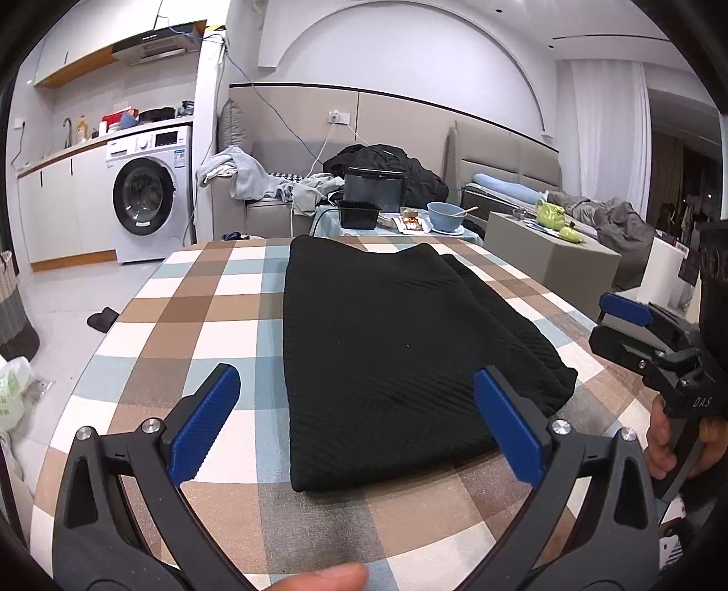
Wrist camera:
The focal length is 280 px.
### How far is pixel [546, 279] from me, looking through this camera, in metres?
0.795

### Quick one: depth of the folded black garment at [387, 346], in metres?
0.260

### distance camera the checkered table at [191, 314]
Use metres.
0.325

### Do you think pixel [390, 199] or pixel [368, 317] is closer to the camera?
pixel [368, 317]

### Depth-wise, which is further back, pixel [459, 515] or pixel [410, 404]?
pixel [410, 404]

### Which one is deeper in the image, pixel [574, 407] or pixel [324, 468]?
pixel [574, 407]

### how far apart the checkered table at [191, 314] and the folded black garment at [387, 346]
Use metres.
0.257

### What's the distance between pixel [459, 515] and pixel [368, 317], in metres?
0.217

